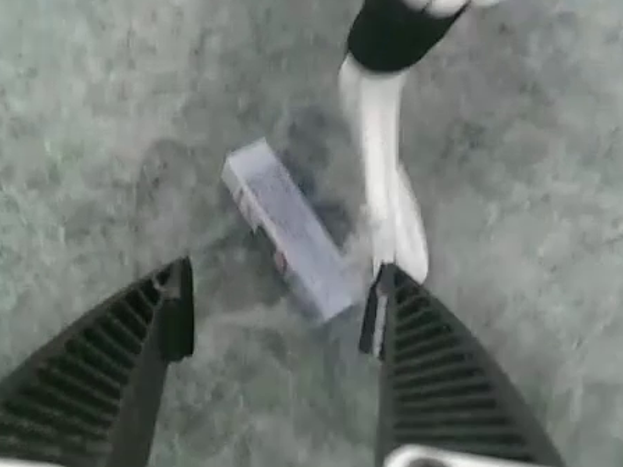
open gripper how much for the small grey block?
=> About 1.6 centimeters
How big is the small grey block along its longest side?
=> About 5.9 centimeters
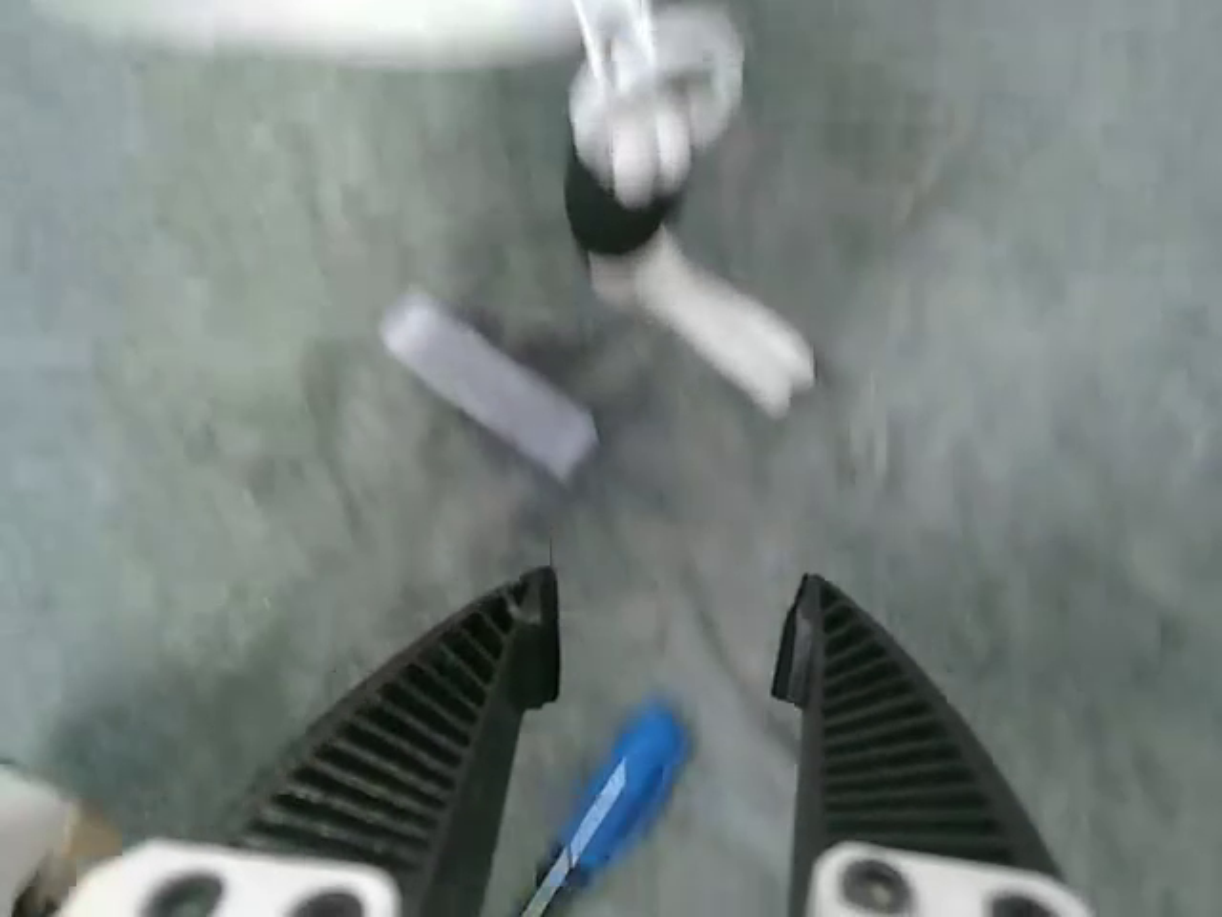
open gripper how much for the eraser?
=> About 1.9 centimeters
